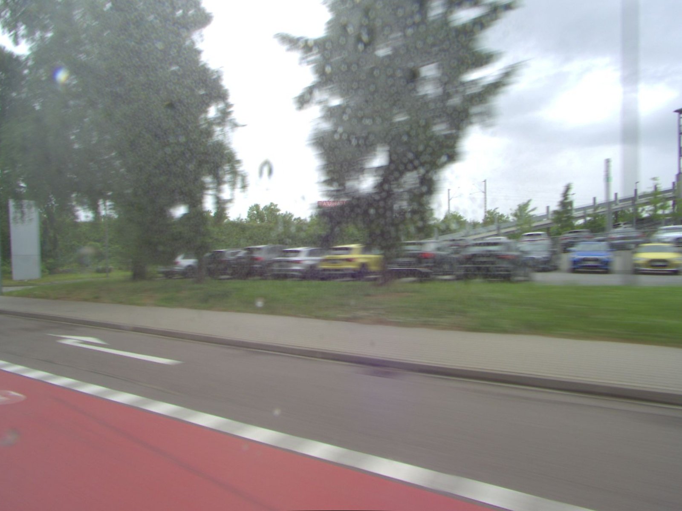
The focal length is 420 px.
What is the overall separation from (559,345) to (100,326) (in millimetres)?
10311

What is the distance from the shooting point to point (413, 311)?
8.72m

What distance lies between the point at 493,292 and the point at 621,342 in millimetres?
2880

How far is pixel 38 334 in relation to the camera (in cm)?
931

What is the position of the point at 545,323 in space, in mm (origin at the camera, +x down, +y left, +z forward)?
(1193, -3735, 7635)

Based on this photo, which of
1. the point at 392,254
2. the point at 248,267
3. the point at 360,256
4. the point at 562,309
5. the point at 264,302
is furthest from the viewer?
the point at 248,267

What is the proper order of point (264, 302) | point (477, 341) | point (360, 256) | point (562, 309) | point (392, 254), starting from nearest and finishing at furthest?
point (477, 341) < point (562, 309) < point (392, 254) < point (264, 302) < point (360, 256)

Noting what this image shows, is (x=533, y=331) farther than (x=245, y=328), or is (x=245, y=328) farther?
(x=245, y=328)

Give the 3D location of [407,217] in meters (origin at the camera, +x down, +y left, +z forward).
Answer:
(-0.92, -1.69, 10.63)

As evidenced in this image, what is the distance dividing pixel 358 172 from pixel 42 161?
41.1 feet

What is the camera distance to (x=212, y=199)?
16135 millimetres

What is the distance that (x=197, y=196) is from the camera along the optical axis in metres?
14.5

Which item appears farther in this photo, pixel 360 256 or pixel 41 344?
pixel 360 256

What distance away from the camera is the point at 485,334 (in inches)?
302

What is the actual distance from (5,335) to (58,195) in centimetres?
991

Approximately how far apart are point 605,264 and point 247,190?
1865 cm

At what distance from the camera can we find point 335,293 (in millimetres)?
11328

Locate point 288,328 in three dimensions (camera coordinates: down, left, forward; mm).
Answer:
(1493, 1120, 8873)

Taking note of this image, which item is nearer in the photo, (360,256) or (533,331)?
(533,331)

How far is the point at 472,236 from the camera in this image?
58.8 metres

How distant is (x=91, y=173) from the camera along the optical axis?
52.7 ft

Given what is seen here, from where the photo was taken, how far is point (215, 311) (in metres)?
11.7

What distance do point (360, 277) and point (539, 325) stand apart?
8.77m
